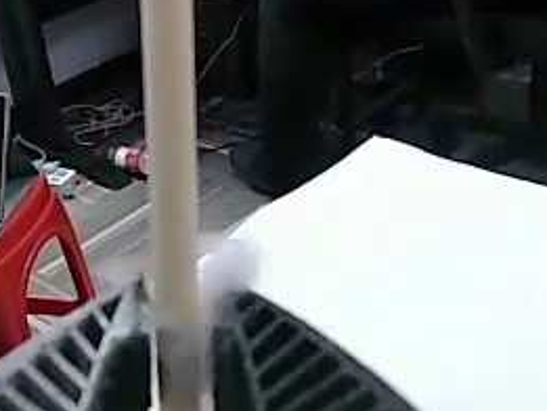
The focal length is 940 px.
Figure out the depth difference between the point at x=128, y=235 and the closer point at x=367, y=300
About 1.46 m.
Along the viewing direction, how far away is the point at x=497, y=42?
About 1.84 m.
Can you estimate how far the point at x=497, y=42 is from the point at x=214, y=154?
About 0.83 m.
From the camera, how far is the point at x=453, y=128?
About 2.29 m.
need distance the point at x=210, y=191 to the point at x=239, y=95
About 0.46 m.
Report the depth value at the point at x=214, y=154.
About 2.41 m.
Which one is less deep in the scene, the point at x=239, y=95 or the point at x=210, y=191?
The point at x=210, y=191.
